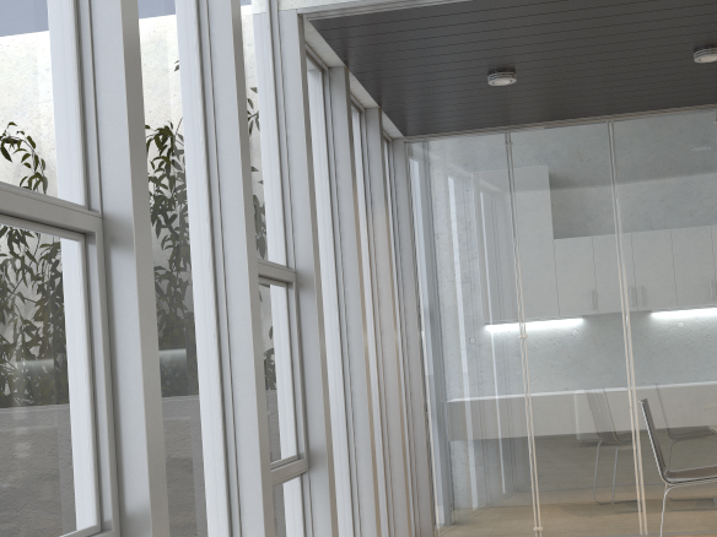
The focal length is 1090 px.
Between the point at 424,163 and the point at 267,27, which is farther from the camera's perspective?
the point at 424,163

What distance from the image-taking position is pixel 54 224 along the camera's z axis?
2.51 metres

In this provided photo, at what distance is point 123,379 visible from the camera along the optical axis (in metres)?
2.67

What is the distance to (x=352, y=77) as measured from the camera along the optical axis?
5704mm

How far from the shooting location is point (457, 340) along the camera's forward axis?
280 inches

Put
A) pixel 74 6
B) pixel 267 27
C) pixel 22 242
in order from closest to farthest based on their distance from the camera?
pixel 22 242 → pixel 74 6 → pixel 267 27

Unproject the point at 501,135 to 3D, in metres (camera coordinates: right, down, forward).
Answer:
(0.94, -0.87, 7.12)

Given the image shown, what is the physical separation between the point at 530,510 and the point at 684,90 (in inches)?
109

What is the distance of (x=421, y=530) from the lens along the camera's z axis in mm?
7033

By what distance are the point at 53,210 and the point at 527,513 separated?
506 cm

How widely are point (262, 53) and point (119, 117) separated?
5.85 ft

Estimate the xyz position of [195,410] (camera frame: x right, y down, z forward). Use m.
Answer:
(-0.49, 0.43, 3.32)

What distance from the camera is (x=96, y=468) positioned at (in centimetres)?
262

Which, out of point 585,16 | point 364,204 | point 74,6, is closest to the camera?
point 74,6

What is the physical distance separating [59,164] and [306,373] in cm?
204

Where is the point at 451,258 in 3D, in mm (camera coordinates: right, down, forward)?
(611, -68, 7158)

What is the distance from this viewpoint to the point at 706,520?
21.9 ft

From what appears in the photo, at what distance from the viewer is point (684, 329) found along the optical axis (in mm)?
6809

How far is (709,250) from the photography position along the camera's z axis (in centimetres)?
680

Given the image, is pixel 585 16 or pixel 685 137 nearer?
pixel 585 16

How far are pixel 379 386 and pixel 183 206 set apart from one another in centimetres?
305

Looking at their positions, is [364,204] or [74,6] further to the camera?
[364,204]

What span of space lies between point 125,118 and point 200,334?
0.91 m
